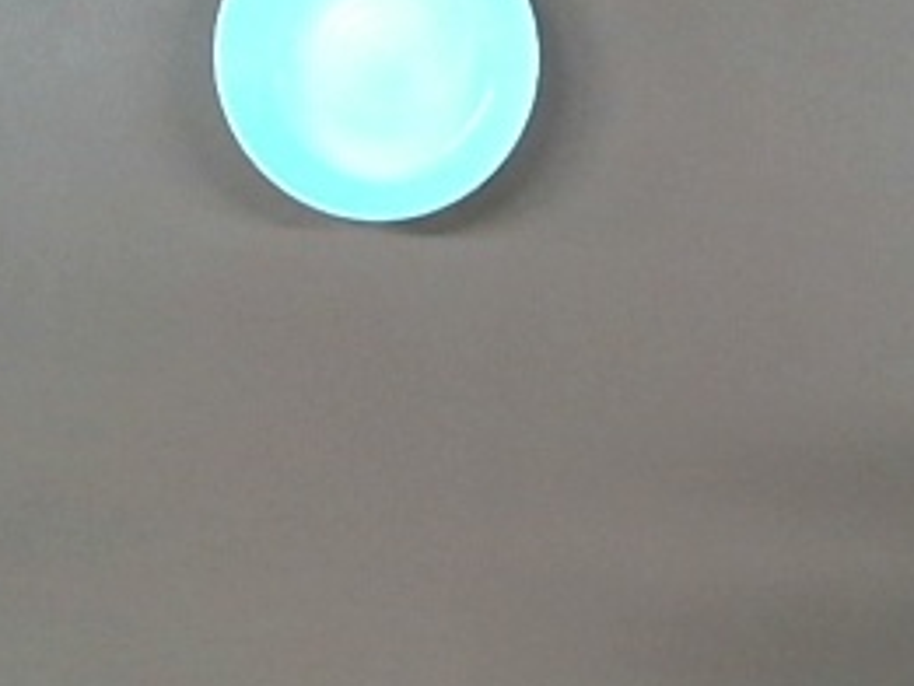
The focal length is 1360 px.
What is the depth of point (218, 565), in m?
0.565
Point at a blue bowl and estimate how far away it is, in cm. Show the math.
Position in the image: (379, 57)
Endpoints: (215, 57), (541, 57)
Size in pixels = 541 − 215 = 326 px
Real size ≈ 12.2 cm
Distance from the camera = focal length × real size / size in pixels = 1360 × 12.2 / 326 = 50.9 cm
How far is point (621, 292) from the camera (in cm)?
54.9
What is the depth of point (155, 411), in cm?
55.6
